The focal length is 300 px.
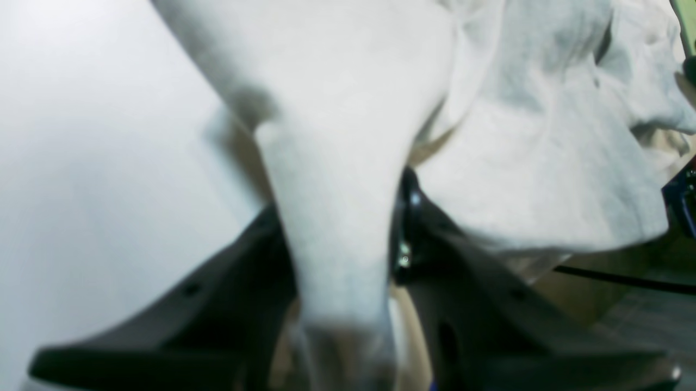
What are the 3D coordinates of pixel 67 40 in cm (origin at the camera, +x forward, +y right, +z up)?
(8.8, -8.7, 4.8)

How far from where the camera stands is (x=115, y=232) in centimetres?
9.3

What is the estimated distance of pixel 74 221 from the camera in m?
0.088

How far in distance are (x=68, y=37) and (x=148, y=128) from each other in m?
0.034

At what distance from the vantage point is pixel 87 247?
0.089m

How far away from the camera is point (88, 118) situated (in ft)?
0.296

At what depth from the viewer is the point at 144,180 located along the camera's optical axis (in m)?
0.096

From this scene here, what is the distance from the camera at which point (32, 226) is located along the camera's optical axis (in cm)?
8.4

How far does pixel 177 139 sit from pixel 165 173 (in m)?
0.012

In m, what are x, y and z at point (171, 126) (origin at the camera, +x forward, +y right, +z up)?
(0.100, -0.062, 0.025)

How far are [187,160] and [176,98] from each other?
22mm

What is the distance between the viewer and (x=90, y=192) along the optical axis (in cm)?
9.0

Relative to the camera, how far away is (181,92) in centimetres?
10.2
